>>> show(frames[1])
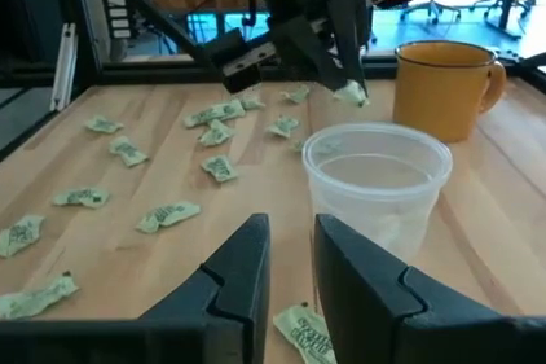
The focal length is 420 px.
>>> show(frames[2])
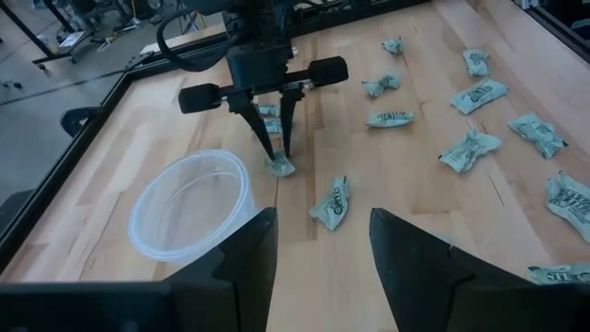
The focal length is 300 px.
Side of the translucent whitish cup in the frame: left.
